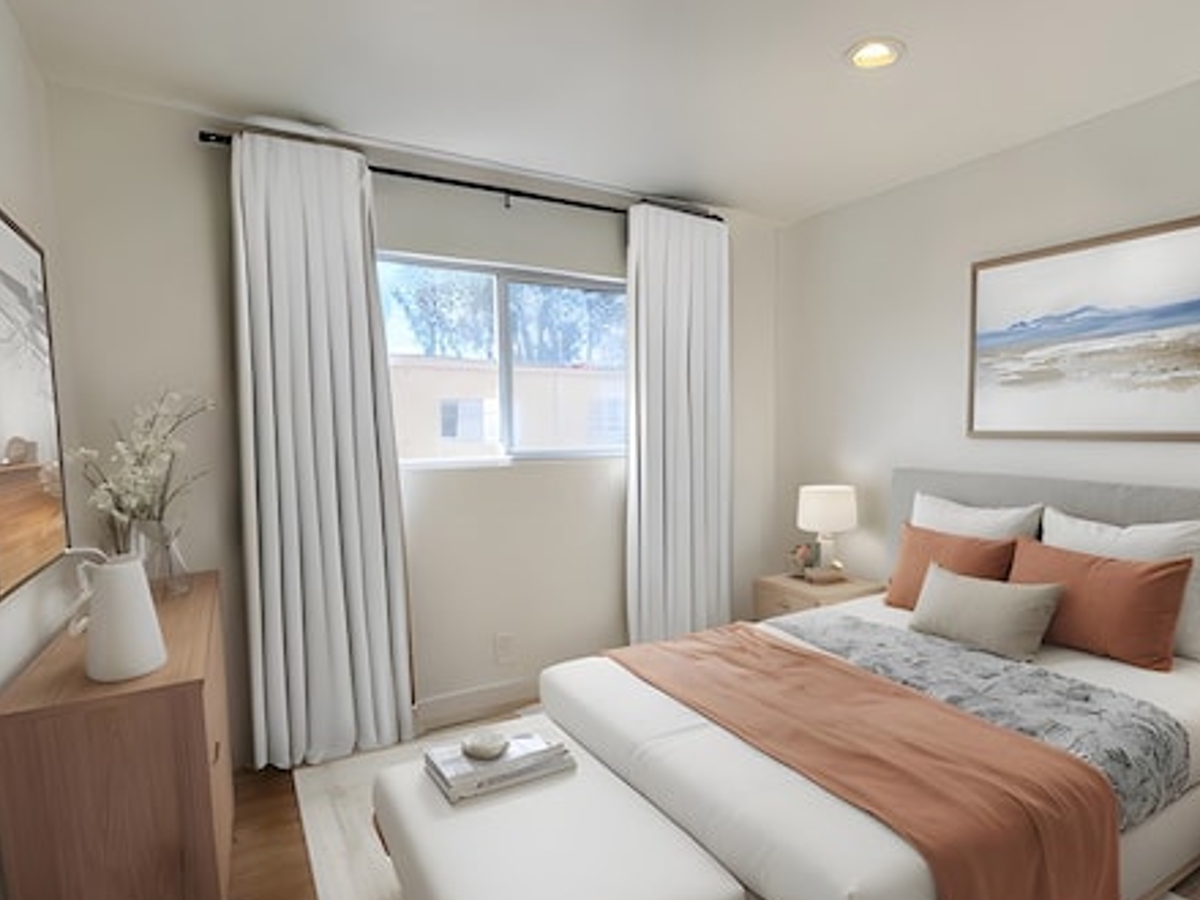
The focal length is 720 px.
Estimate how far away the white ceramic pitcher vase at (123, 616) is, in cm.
158.6
